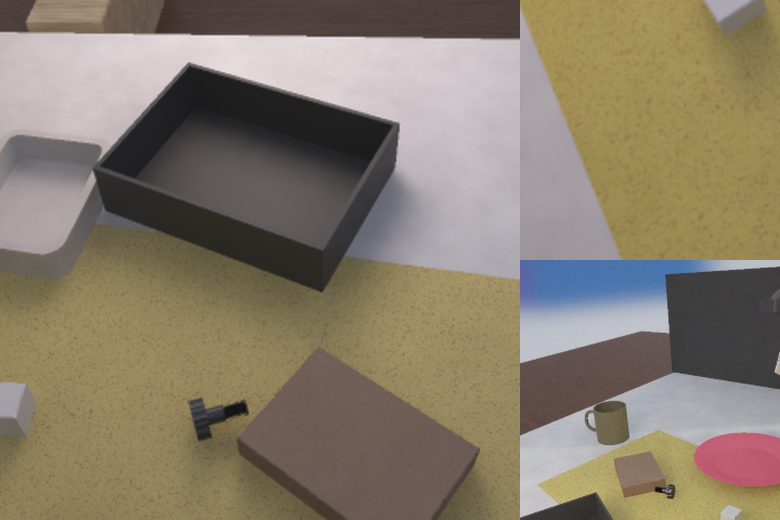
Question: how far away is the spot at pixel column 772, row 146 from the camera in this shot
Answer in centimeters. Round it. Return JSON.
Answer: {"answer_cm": 35}

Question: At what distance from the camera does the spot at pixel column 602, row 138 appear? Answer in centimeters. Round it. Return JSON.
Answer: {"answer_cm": 38}

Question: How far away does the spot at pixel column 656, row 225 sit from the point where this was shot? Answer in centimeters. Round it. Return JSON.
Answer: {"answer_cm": 36}

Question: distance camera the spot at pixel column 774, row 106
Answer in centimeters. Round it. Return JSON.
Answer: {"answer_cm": 35}

